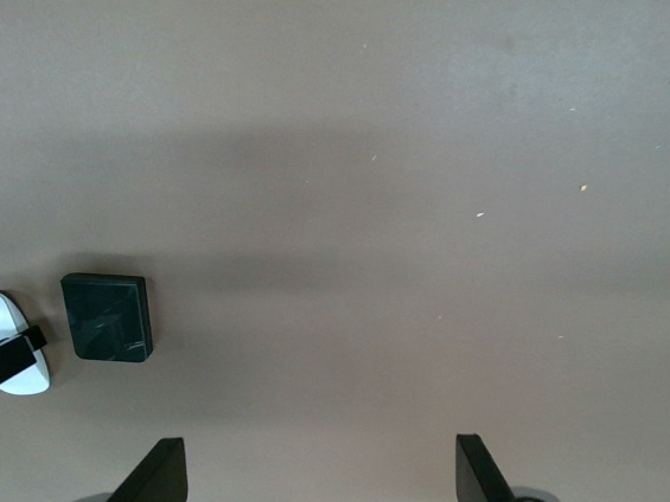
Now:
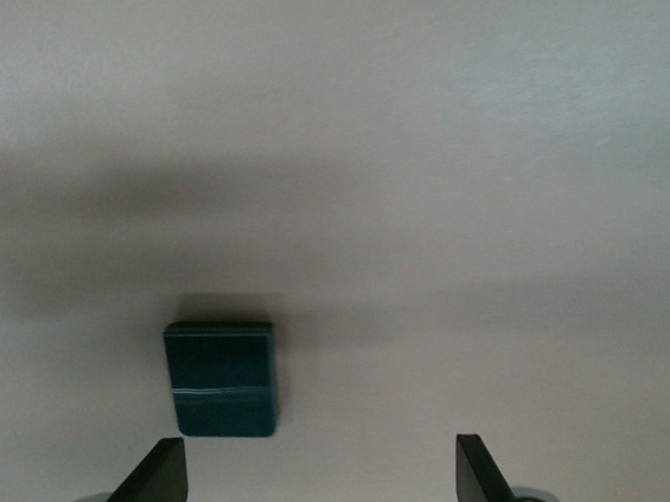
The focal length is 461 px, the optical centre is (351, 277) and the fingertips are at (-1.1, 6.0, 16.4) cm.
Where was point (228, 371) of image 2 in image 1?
[110, 311]
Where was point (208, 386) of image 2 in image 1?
[97, 322]
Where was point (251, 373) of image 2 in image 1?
[128, 313]
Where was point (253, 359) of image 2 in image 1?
[128, 303]
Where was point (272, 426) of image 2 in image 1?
[144, 354]
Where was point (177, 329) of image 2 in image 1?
[72, 277]
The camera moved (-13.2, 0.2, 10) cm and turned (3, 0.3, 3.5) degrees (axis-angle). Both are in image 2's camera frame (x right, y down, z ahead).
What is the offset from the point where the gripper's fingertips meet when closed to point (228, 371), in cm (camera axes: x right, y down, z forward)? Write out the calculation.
Same point in image 1: (110, 311)
Lens distortion: small
Corrected for the turn = (110, 311) rotated by (-3, -0.3, -3.5) degrees = (109, 350)
Disparity in x = 109 - 228 = -119 px
Pixels from centre = 109 - 351 = -242 px
Depth = (focal length * move right - pixels from centre * move ahead) / disparity = (461 * (-13.2) - (-242) * 10) / (-119) = (-6085.2 - (-2420)) / (-119) = -3665.2 / (-119) = 30.8 cm
Right of the camera = (x - centre x) * depth / focal length = (228 - 351) * 30.8 / 461 = -8.2 cm
Down from the camera = (y - centre y) * depth / focal length = (371 - 277) * 30.8 / 461 = 6.3 cm
From the fingertips = (right, down, depth) - fingertips = (-8.2, 6.3, 30.8) - (-1.1, 6.0, 16.4) = (-7.1, 0.3, 14.4) cm
Would closing now pinch that exact spot? no
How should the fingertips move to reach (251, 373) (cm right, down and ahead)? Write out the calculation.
Same point in image 1: (128, 313)
Lens distortion: small
Corrected for the turn = (128, 313) rotated by (-3, -0.3, -3.5) degrees = (127, 351)
Disparity in x = 127 - 251 = -124 px
Pixels from centre = 127 - 351 = -224 px
Depth = (focal length * move right - pixels from centre * move ahead) / disparity = (461 * (-13.2) - (-224) * 10) / (-124) = (-6085.2 - (-2240)) / (-124) = -3845.2 / (-124) = 31.0 cm
Right of the camera = (x - centre x) * depth / focal length = (251 - 351) * 31.0 / 461 = -6.7 cm
Down from the camera = (y - centre y) * depth / focal length = (373 - 277) * 31.0 / 461 = 6.5 cm
From the fingertips = (right, down, depth) - fingertips = (-6.7, 6.5, 31.0) - (-1.1, 6.0, 16.4) = (-5.6, 0.5, 14.6) cm
Would closing now pinch that exact spot? no
